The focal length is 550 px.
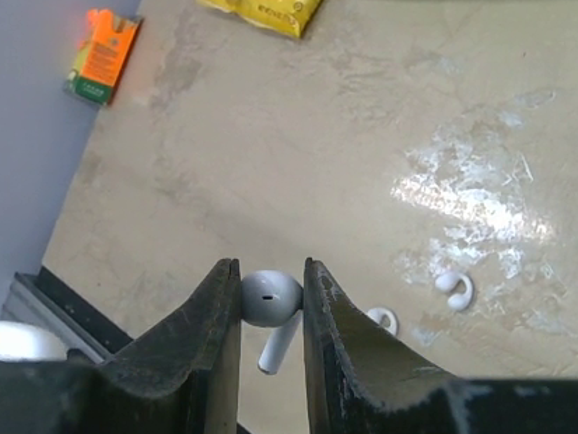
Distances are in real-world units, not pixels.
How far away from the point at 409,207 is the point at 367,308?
0.280 feet

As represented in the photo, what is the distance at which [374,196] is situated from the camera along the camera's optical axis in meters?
0.45

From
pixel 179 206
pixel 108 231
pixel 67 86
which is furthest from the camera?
pixel 67 86

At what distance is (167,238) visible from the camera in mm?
602

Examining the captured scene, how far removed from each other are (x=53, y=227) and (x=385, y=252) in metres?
0.52

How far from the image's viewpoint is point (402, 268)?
0.42 meters

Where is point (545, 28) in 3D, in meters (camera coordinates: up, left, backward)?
(0.136, -0.185, -0.396)

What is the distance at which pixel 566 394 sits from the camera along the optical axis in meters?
0.03

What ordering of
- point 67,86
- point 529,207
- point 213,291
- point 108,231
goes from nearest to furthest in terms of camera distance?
1. point 213,291
2. point 529,207
3. point 108,231
4. point 67,86

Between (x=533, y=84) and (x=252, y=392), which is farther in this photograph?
(x=252, y=392)

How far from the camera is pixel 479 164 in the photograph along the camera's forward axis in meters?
0.41

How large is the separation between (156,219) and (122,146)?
0.14m

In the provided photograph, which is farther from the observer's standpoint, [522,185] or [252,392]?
[252,392]

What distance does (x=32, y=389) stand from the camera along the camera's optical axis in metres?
0.03

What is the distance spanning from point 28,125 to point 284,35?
0.40 m

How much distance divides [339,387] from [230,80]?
1.838 feet

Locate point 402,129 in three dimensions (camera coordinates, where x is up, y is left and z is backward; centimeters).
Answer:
(7.2, -9.3, -45.1)

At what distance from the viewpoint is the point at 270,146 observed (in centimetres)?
53.7

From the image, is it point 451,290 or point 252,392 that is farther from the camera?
point 252,392

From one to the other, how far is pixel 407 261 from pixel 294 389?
0.473 ft

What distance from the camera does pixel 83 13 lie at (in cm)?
74.4

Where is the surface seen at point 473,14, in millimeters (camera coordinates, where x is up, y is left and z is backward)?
(160, -146, -434)

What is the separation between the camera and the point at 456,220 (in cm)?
40.6
